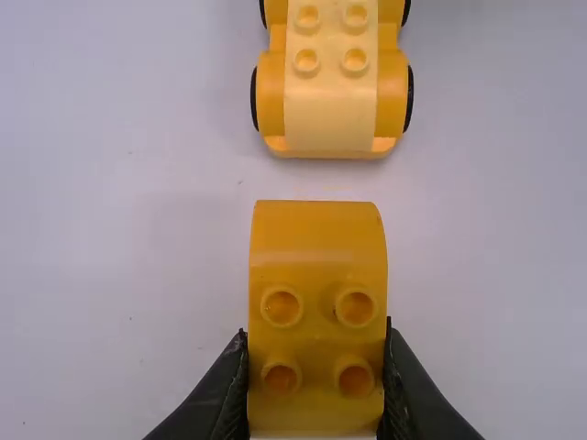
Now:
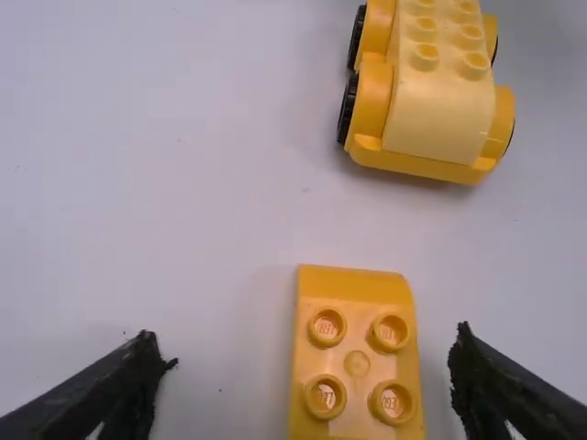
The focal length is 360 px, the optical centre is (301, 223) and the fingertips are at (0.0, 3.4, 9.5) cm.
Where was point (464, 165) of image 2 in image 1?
[363, 151]
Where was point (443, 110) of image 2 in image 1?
[329, 113]
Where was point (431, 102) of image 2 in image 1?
[317, 107]
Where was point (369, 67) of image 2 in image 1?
[264, 63]
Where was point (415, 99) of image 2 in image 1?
[302, 107]
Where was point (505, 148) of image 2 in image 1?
[406, 121]
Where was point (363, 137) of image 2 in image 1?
[270, 138]
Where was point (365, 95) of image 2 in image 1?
[264, 96]
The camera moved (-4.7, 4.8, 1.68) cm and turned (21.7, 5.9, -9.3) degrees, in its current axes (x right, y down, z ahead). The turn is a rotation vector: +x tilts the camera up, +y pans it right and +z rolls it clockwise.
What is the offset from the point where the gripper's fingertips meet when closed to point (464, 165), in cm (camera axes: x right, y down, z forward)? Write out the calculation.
Same point in image 1: (363, 151)
Lens distortion: small
Corrected for the turn = (363, 151) rotated by (-21.7, -5.9, 9.3) degrees = (325, 296)
Disparity in x = 325 − 464 = -139 px
Pixels from centre = 325 − 301 = 24 px
Depth = (focal length × move right − pixels from centre × move ahead) ÷ disparity = (360 × (-4.7) − 24 × 1.68) ÷ (-139) = (-1692 − 40.32) ÷ (-139) = -1732.32 ÷ (-139) = 12.5 cm
Right of the camera = (x − centre x) × depth ÷ focal length = (464 − 301) × 12.5 ÷ 360 = 5.7 cm
Down from the camera = (y − centre y) × depth ÷ focal length = (165 − 223) × 12.5 ÷ 360 = -2.0 cm
Offset = (right, down, depth) − fingertips = (5.7, -2.0, 12.5) − (0.0, 3.4, 9.5) = (5.7, -5.4, 3.0) cm
Between the fingers? no
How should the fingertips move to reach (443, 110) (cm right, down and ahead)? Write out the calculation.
Same point in image 1: (329, 113)
Lens distortion: small
Corrected for the turn = (329, 113) rotated by (-21.7, -5.9, 9.3) degrees = (297, 255)
Disparity in x = 297 − 443 = -146 px
Pixels from centre = 297 − 301 = -4 px
Depth = (focal length × move right − pixels from centre × move ahead) ÷ disparity = (360 × (-4.7) − (-4) × 1.68) ÷ (-146) = (-1692 − (-6.72)) ÷ (-146) = -1685.28 ÷ (-146) = 11.5 cm
Right of the camera = (x − centre x) × depth ÷ focal length = (443 − 301) × 11.5 ÷ 360 = 4.5 cm
Down from the camera = (y − centre y) × depth ÷ focal length = (110 − 223) × 11.5 ÷ 360 = -3.6 cm
Offset = (right, down, depth) − fingertips = (4.5, -3.6, 11.5) − (0.0, 3.4, 9.5) = (4.5, -7.0, 2.0) cm
Between the fingers? no
